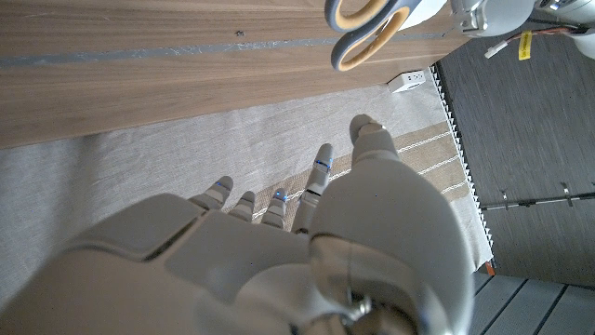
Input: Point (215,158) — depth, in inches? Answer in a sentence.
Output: The range from the camera to point (215,158) is 22.6 in.
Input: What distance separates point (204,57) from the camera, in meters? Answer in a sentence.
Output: The depth of point (204,57) is 0.361 m.
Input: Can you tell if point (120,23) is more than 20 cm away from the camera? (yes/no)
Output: Yes.
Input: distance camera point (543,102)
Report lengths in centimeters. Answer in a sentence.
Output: In camera coordinates, point (543,102) has a depth of 131.8 cm.
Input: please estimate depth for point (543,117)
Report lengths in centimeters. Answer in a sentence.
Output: From the lens, point (543,117) is about 133.2 cm away.
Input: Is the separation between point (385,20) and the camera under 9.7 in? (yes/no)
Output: Yes.
